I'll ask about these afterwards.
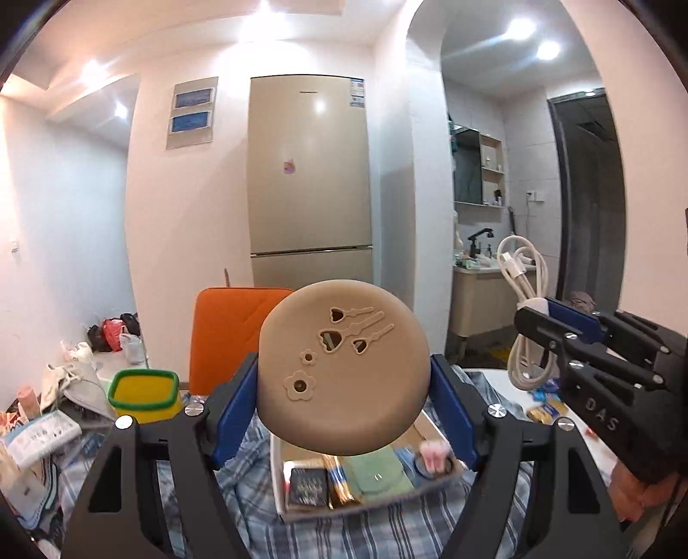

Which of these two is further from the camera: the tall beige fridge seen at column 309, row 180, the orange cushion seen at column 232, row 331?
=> the tall beige fridge
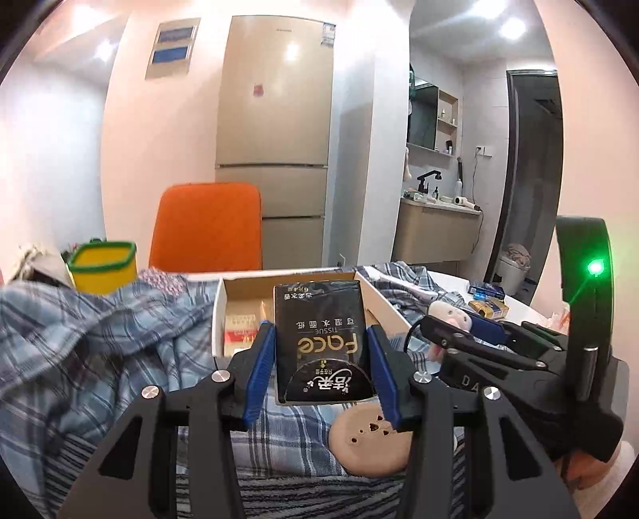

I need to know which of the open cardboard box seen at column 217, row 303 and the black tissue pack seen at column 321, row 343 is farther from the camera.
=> the open cardboard box
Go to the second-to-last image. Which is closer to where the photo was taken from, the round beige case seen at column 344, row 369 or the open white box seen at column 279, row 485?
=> the round beige case
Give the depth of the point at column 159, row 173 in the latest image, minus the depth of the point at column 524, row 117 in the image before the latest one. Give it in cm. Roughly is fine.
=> -20 centimeters
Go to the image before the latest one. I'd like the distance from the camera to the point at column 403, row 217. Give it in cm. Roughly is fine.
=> around 135 centimeters
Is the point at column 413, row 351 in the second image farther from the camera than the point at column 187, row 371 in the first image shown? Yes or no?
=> no
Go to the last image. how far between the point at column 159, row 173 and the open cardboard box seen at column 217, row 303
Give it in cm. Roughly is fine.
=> around 143 centimeters
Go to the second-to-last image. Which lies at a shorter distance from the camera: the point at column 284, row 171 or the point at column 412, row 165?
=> the point at column 284, row 171
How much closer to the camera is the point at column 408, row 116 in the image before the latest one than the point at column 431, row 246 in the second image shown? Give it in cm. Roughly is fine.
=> 40 centimeters
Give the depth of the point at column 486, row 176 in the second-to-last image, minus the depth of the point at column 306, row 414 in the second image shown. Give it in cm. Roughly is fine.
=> 152 centimeters
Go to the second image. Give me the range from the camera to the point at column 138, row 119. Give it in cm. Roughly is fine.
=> around 104 centimeters
